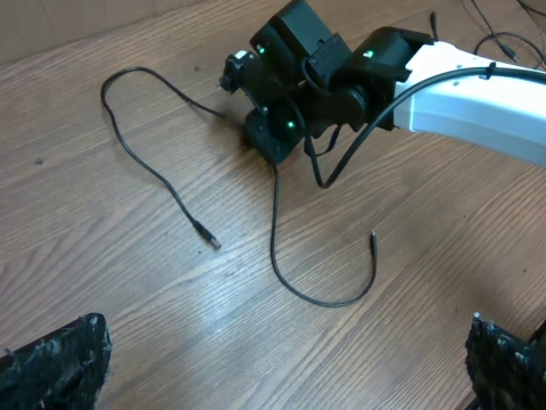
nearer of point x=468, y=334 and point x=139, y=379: Point x=139, y=379.
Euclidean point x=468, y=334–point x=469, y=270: 97 millimetres.
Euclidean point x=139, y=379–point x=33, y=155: 313 millimetres.
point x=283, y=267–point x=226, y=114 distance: 244 millimetres.
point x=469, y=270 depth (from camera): 563 millimetres.
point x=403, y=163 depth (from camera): 599 millimetres.
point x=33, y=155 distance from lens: 493 millimetres.
